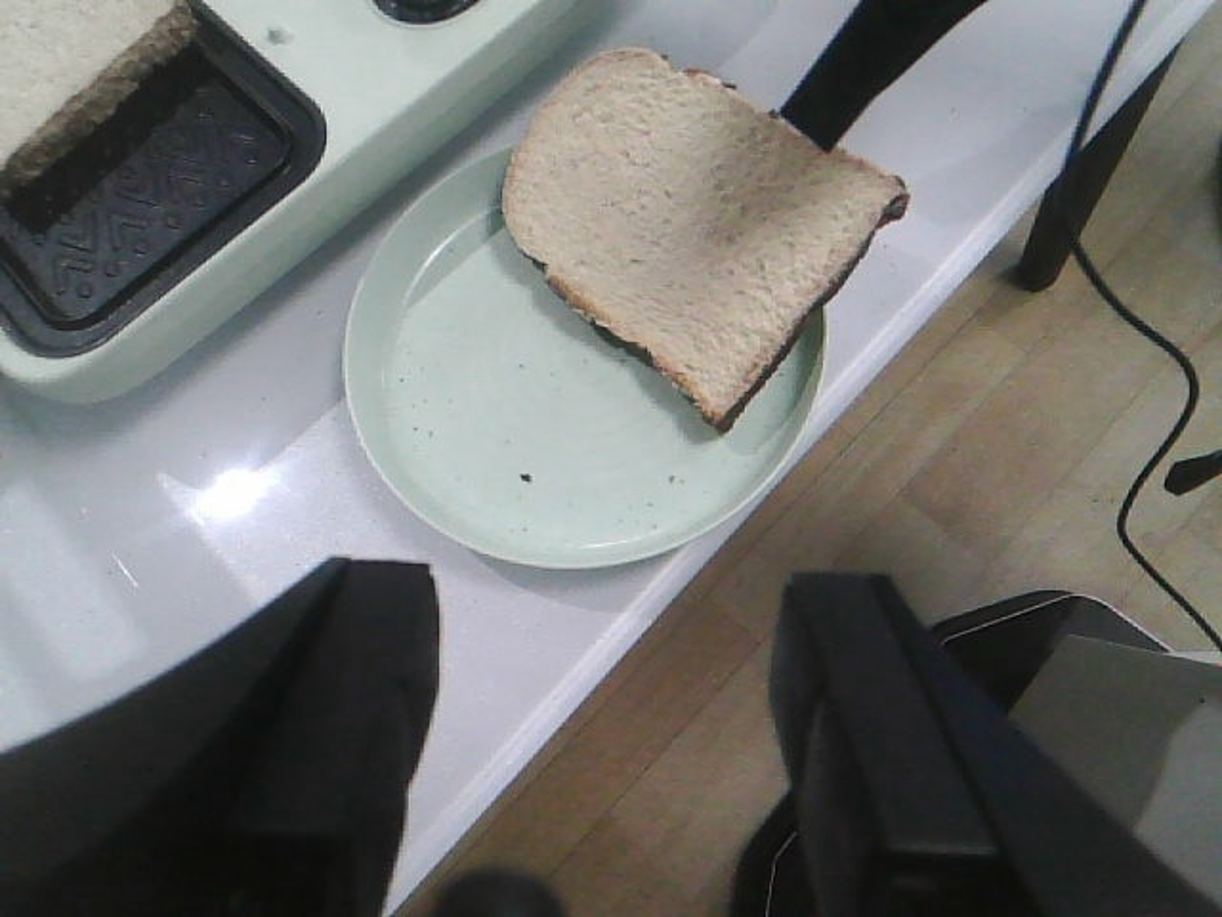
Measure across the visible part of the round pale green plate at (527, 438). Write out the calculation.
True size ≈ 17.5 cm
Edges: (363, 281), (754, 493)
Size in the image = √((754 - 363)² + (493 - 281)²) = 445 px
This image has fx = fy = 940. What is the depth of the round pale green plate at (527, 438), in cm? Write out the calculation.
Distance = focal length × true size / size in the image = 940 × 17.5 / 445 = 37.0 cm
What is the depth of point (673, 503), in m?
0.344
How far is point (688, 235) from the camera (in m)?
0.359
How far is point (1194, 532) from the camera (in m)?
1.014
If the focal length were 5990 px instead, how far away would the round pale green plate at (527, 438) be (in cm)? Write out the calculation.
Distance = focal length × true size / size in the image = 5990 × 17.5 / 445 = 235.6 cm
